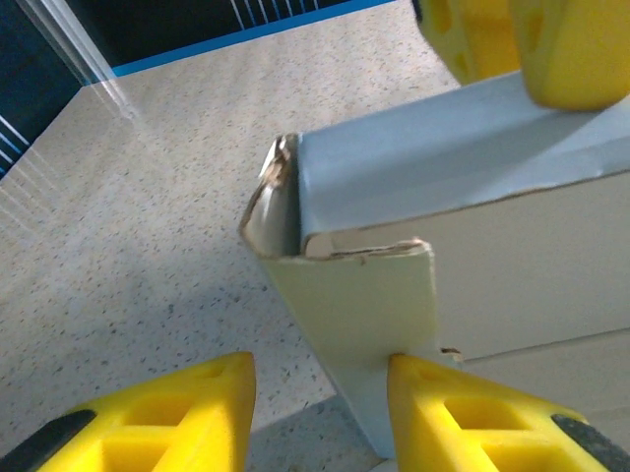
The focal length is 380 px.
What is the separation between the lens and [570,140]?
0.218ft

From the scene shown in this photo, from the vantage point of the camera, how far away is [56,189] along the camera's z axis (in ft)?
1.24

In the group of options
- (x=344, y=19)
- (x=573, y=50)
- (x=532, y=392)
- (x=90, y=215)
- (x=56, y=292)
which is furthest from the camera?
(x=344, y=19)

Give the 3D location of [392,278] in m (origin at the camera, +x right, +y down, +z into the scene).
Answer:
(0.015, 0.008, 0.072)

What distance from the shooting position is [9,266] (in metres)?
0.31

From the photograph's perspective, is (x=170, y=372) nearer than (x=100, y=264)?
Yes

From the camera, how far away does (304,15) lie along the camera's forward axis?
524 mm

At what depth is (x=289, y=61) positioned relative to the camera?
1.377 feet

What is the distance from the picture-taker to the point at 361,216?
68 millimetres

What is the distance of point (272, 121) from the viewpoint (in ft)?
1.14

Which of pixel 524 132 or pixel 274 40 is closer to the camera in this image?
pixel 524 132

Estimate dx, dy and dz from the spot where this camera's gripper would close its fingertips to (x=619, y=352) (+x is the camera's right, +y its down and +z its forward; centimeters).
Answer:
(12.3, 1.3, 6.1)

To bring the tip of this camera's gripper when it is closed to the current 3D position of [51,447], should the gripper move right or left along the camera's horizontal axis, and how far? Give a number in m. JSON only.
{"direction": "left", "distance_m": 0.039}

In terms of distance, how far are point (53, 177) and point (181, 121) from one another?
14.6 cm

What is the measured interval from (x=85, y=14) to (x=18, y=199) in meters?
0.33

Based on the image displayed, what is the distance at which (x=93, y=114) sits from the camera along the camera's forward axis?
0.48m

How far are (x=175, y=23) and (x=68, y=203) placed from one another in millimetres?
345

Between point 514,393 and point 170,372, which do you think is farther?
point 170,372

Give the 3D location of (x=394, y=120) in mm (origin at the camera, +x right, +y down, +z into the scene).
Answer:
(16, -24, 78)

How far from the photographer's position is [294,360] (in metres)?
0.19

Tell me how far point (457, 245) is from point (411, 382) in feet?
0.09

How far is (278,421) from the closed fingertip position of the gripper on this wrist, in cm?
9.7

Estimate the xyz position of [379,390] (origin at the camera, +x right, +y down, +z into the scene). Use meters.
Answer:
(0.018, 0.043, 0.104)

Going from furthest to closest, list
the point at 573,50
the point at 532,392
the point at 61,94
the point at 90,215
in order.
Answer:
the point at 61,94 → the point at 90,215 → the point at 532,392 → the point at 573,50

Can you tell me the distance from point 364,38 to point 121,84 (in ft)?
1.11

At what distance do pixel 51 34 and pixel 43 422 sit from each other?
0.56m

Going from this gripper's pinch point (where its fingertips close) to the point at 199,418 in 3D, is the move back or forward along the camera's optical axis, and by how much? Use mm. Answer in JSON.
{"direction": "back", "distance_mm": 31}
